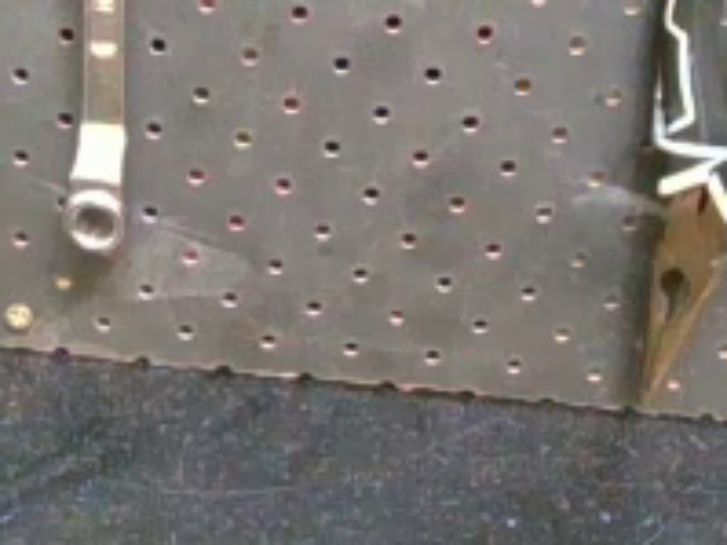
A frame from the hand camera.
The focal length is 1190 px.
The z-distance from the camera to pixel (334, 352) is 38.0 centimetres.
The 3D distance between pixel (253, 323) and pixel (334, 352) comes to 2.8 centimetres.
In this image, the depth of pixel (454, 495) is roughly 34.4 centimetres.
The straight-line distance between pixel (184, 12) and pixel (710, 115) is 15.0 centimetres.
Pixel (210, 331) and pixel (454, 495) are 9.4 centimetres apart.
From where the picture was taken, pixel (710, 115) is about 33.5 centimetres away.
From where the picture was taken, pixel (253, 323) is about 37.5 centimetres away.
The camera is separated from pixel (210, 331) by 37.6 centimetres.
